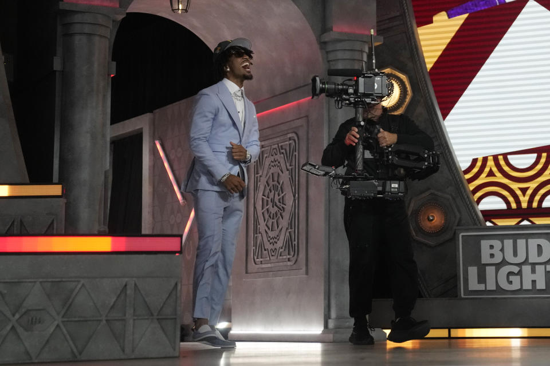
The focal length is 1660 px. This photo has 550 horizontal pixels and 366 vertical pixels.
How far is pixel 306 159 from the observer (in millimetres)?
11734

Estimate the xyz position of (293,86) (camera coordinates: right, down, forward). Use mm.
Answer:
(131, -699, 12039)

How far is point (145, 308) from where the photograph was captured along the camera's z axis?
6129 millimetres

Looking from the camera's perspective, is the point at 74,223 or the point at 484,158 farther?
the point at 484,158

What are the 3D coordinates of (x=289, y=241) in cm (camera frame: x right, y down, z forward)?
(10, 42, 1195)

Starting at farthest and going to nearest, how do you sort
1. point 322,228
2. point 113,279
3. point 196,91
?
point 196,91 → point 322,228 → point 113,279

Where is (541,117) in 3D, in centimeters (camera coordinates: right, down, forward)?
(218, -54, 1362)

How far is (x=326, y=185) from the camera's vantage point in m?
11.3

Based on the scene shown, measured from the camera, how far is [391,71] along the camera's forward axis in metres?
13.9

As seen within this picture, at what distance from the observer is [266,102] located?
12539 millimetres

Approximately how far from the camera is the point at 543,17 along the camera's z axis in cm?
1382

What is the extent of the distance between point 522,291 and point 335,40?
2147 millimetres

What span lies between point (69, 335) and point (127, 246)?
474 mm

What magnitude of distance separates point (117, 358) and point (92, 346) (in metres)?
0.10

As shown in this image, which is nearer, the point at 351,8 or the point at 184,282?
the point at 351,8

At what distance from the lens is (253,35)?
12133mm

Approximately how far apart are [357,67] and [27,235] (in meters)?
5.58

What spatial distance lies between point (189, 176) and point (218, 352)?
116 centimetres

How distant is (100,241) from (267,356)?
2.45 ft

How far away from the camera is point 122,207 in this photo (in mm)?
22156

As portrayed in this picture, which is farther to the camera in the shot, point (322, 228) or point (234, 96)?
point (322, 228)

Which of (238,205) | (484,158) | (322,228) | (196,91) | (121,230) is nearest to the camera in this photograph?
(238,205)

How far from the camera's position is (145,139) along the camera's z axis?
20.3 meters
